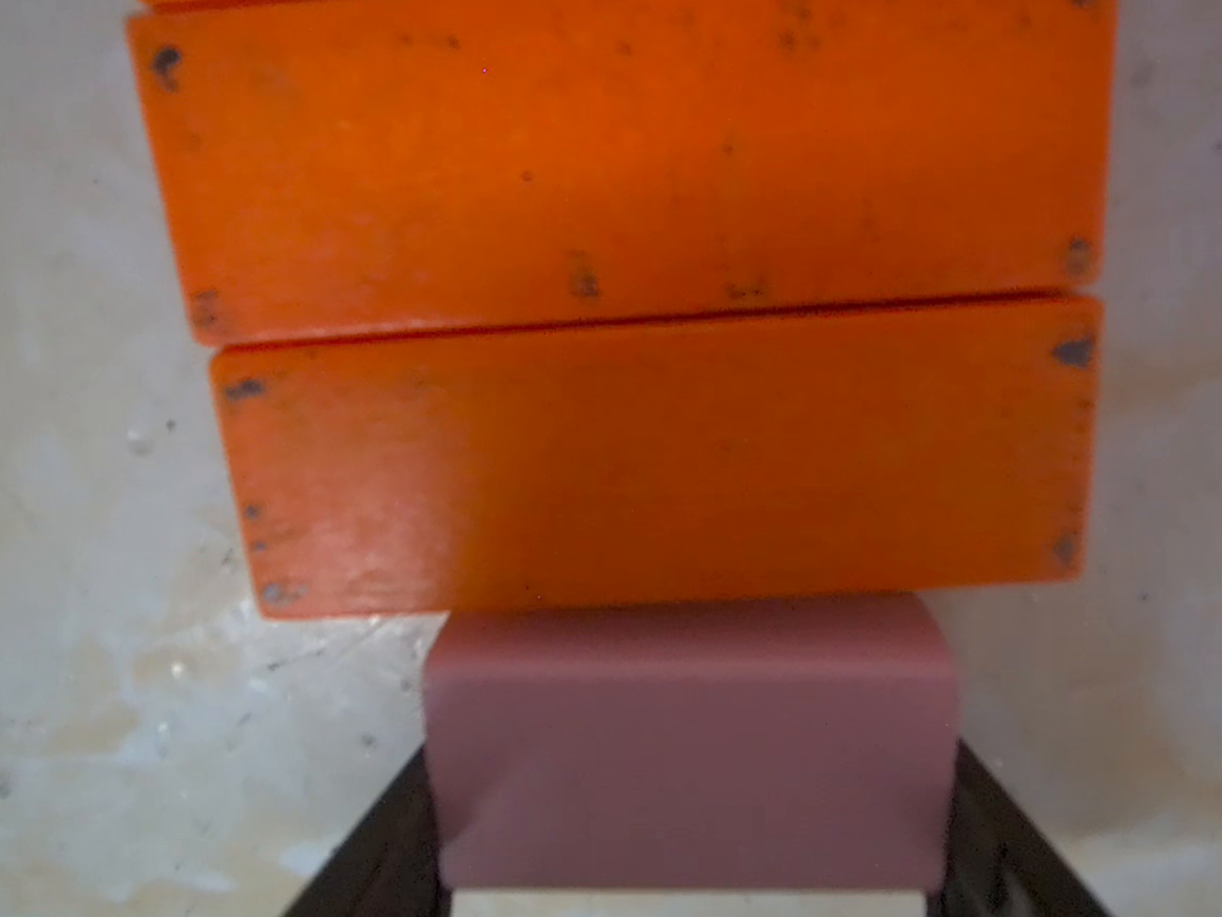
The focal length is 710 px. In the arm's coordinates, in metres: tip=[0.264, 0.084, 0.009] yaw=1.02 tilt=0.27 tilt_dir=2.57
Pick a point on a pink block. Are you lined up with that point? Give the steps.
Pink block: at (692, 746)
Where the gripper would land: (670, 789)
Offset right in the image ≈ 0.002 m
Offset up in the image ≈ 0.015 m
Image right, in the arm's axes = (cos(yaw), sin(yaw)) = (cos(1.02), sin(1.02)) = (0.523, 0.852)
Image up, in the arm's axes = (-sin(yaw), cos(yaw)) = (-0.852, 0.523)
Move = offset right * image right + offset up * image up = 0.002 * (0.523, 0.852) + 0.015 * (-0.852, 0.523) = (-0.012, 0.010) m
New position = tip + move = (0.264, 0.084) + (-0.012, 0.010) = (0.252, 0.094) m
Length of the move = sqrt((-0.012)^2 + 0.010^2) = 0.016 m
Lined up (within 0.02 m)? 0.016 < 0.02, so yes
